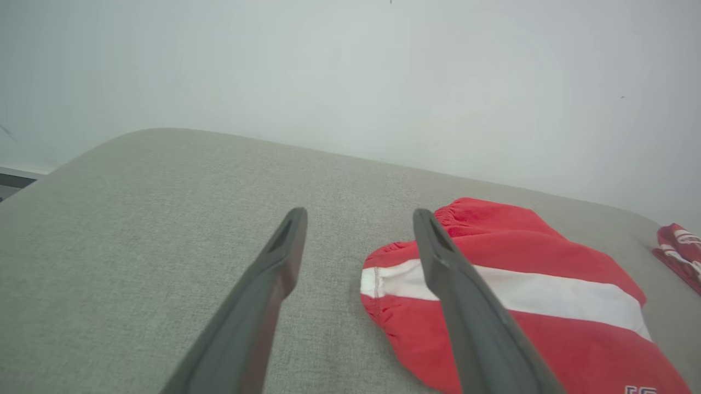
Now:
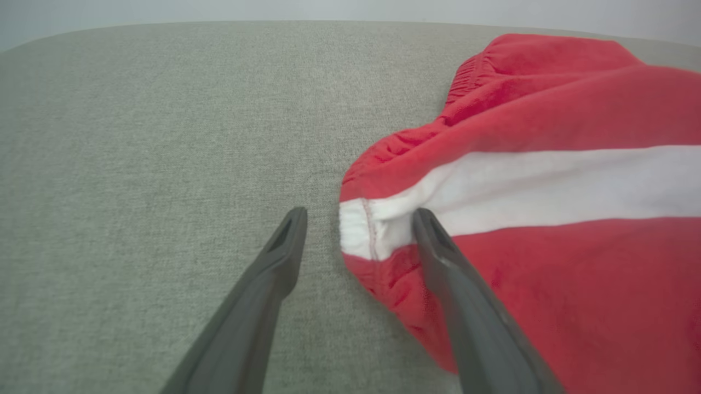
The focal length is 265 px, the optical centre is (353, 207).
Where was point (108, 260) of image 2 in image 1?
[224, 282]
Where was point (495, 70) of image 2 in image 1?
[454, 217]
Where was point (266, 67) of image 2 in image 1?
[320, 188]
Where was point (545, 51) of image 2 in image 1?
[485, 210]
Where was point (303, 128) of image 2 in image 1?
[340, 229]
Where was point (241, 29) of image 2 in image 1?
[305, 158]
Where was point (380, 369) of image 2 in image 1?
[367, 369]
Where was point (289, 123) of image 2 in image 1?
[332, 225]
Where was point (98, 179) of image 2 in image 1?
[219, 235]
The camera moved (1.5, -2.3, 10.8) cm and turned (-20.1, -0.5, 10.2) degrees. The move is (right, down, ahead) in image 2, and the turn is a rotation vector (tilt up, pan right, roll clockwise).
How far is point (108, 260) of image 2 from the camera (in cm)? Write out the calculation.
Match in image 1: (224, 282)
Lens distortion: too large to triangulate
Estimated depth ≈ 11.5 cm
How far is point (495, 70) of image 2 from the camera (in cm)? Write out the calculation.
Match in image 1: (454, 217)
Lens distortion: small
Corrected for the turn = (454, 217) rotated by (20.1, 0.5, -10.2) degrees = (455, 101)
Shift in x = 455 - 495 = -40 px
Pixels from centre = 455 - 353 = 102 px
Depth = (focal length · move right - pixels from centre · move ahead) / shift = (265 · 1.5 - 102 · 10.8) / (-40) = (397.5 - 1101.6) / (-40) = -704.1 / (-40) = 17.6 cm
